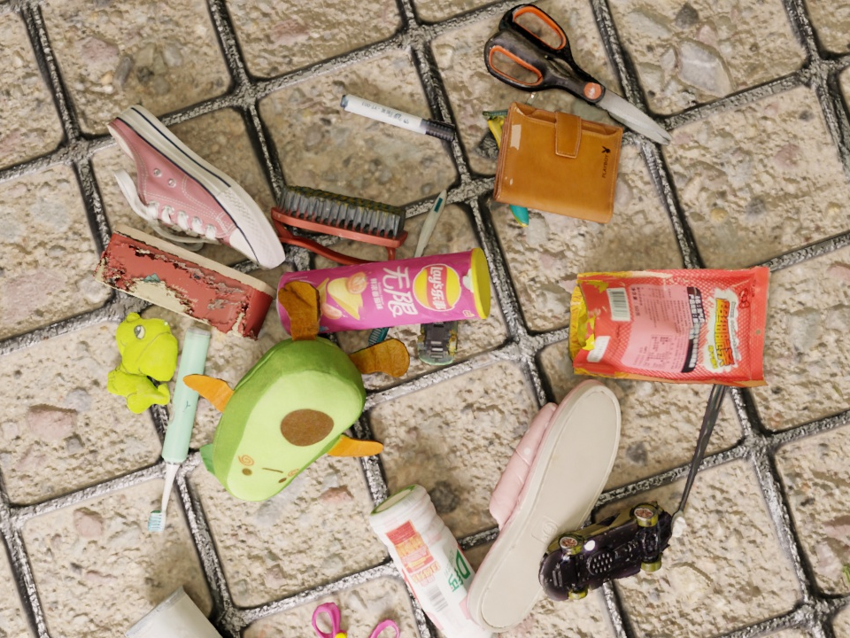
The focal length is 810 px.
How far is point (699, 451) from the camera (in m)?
0.859
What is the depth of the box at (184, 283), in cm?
84.8
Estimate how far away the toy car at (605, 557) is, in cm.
83.0
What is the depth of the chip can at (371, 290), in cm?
83.2
